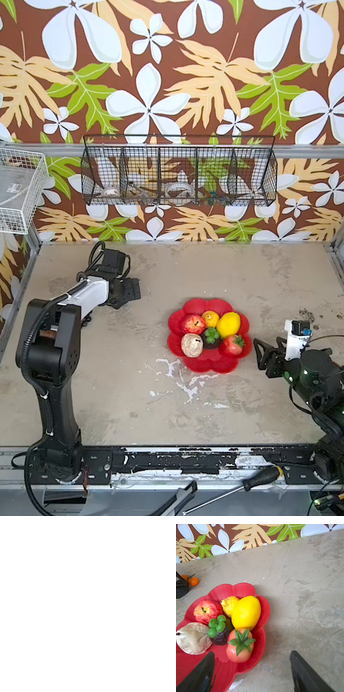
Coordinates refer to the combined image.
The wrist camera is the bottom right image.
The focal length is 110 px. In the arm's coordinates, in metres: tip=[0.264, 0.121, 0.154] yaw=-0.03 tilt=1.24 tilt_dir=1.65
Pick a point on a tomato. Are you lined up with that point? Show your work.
Tomato: at (239, 646)
Going straight down, the gripper lands at: (274, 680)
Offset right in the image ≈ -0.045 m
Offset up in the image ≈ 0.040 m
Image right, in the arm's axes = (cos(yaw), sin(yaw)) = (cos(-0.03), sin(-0.03)) = (1.000, -0.030)
Image up, in the arm's axes = (-sin(yaw), cos(yaw)) = (0.030, 1.000)
Move = offset right × image right + offset up × image up = -0.045 × (1.000, -0.030) + 0.040 × (0.030, 1.000) = (-0.044, 0.041) m
Target = tip + move = (0.264, 0.121) + (-0.044, 0.041) = (0.220, 0.162) m
Distance to move = √((-0.044)² + 0.041²) = 0.060 m
Lined up (within 0.02 m)? 0.060 ≥ 0.02, so no
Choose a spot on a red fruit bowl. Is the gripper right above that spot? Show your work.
Red fruit bowl: at (183, 663)
Going straight down, the gripper lands at: (274, 680)
Offset right in the image ≈ -0.190 m
Offset up in the image ≈ 0.033 m
Image right, in the arm's axes = (cos(yaw), sin(yaw)) = (cos(-0.03), sin(-0.03)) = (1.000, -0.030)
Image up, in the arm's axes = (-sin(yaw), cos(yaw)) = (0.030, 1.000)
Move = offset right × image right + offset up × image up = -0.190 × (1.000, -0.030) + 0.033 × (0.030, 1.000) = (-0.189, 0.039) m
Target = tip + move = (0.264, 0.121) + (-0.189, 0.039) = (0.075, 0.160) m
Distance to move = √((-0.189)² + 0.039²) = 0.193 m
Lined up (within 0.02 m)? 0.193 ≥ 0.02, so no
